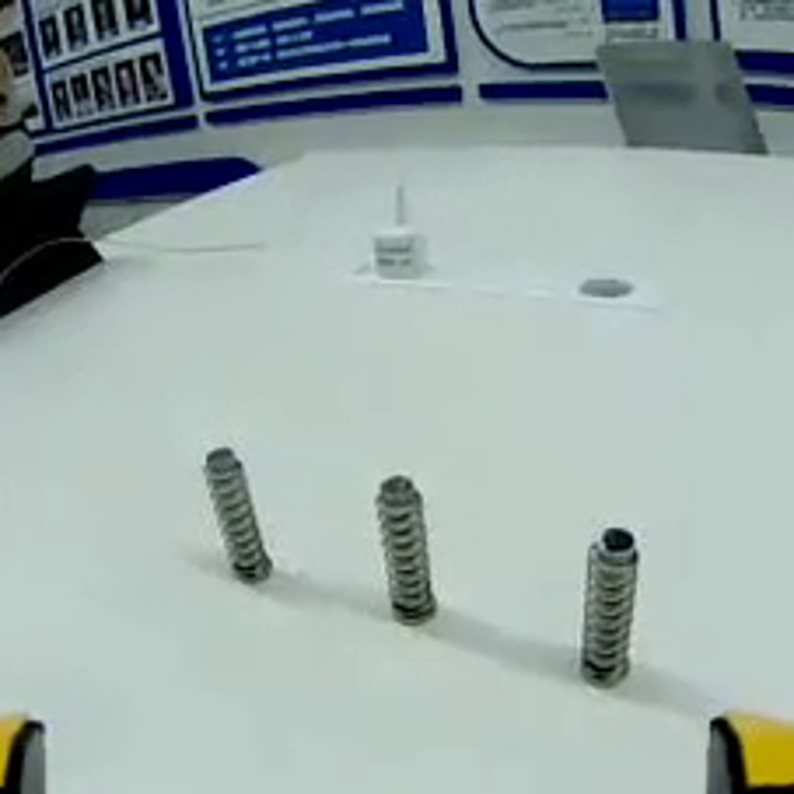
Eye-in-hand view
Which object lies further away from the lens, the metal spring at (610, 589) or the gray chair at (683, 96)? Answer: the gray chair
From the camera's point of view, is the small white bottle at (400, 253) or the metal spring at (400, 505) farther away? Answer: the small white bottle
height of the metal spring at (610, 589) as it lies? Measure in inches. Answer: 2.2 inches
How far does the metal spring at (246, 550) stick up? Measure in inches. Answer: 2.1 inches
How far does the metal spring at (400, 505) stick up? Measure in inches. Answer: 2.2 inches
